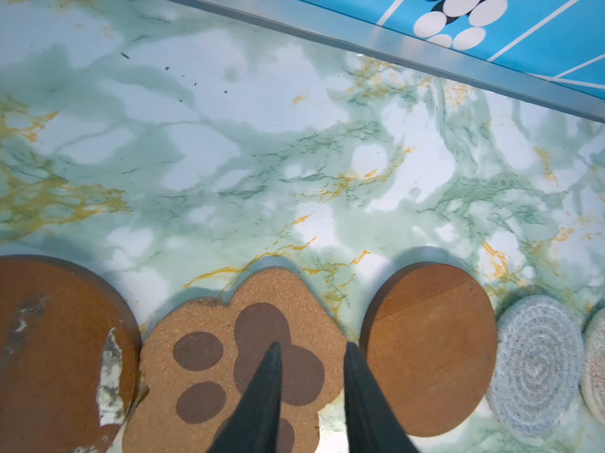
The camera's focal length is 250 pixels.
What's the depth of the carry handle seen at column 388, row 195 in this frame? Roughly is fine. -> I don't see a carry handle.
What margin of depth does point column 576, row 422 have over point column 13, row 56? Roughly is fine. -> Relative to point column 13, row 56, point column 576, row 422 is further back by 11 centimetres.
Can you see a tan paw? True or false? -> True
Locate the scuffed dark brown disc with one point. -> column 22, row 352
